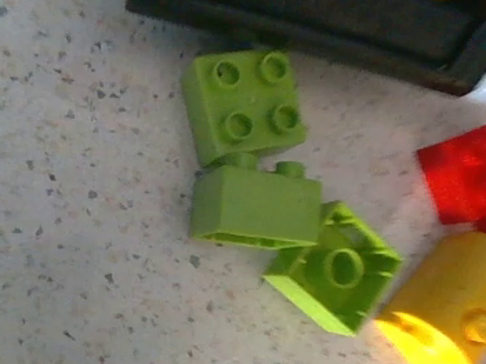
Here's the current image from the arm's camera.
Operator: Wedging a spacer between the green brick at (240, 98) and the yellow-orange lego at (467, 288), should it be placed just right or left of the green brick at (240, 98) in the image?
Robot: Right
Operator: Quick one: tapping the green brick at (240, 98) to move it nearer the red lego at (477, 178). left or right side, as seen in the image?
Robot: Left
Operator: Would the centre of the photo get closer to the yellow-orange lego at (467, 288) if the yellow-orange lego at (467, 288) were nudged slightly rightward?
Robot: No
